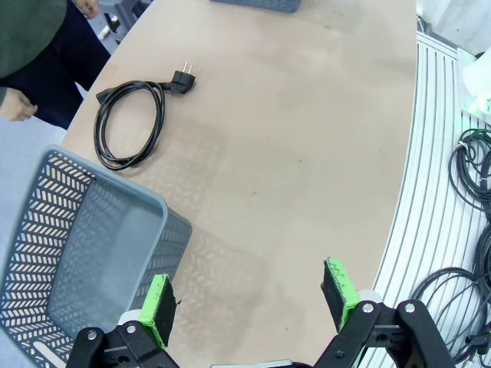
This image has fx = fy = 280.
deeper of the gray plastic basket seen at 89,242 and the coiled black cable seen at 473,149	The coiled black cable.
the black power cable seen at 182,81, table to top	0.032 meters.
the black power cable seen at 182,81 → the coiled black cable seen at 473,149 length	0.671 meters.
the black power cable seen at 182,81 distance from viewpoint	0.425 meters.
